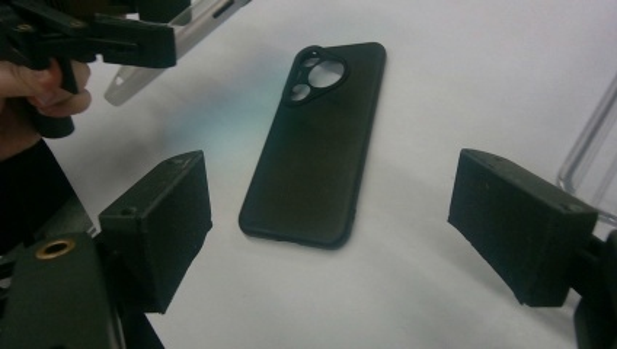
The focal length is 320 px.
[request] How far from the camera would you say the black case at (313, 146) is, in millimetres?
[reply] The black case at (313, 146) sits about 217 mm away.
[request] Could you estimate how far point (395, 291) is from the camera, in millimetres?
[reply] 164 mm from the camera.
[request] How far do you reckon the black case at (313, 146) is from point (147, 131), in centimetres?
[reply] About 19.5 cm apart.
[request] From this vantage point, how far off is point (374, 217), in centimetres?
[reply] It's 18.7 cm away.
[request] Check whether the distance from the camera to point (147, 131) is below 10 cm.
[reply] no
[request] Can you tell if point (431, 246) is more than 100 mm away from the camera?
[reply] yes
